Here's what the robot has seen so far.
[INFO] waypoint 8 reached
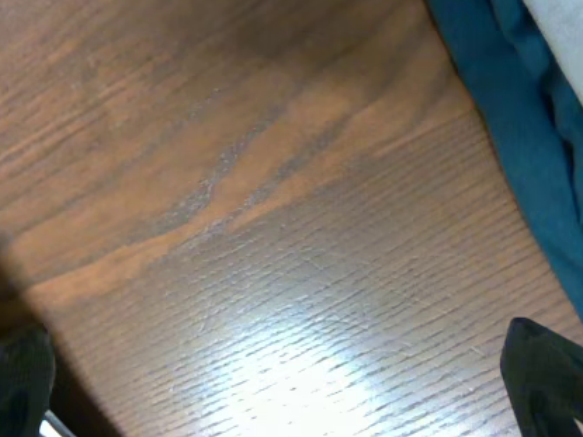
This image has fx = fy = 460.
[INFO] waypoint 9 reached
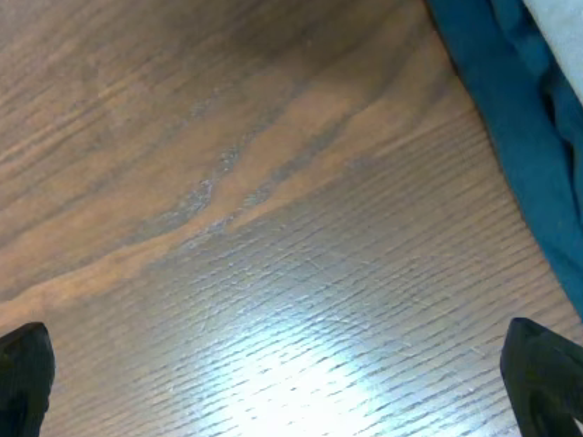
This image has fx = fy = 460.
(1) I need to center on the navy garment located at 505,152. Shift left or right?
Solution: Right.
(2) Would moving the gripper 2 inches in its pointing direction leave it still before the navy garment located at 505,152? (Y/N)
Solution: Y.
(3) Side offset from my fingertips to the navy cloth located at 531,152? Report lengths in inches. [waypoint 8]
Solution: 4.3 inches right.
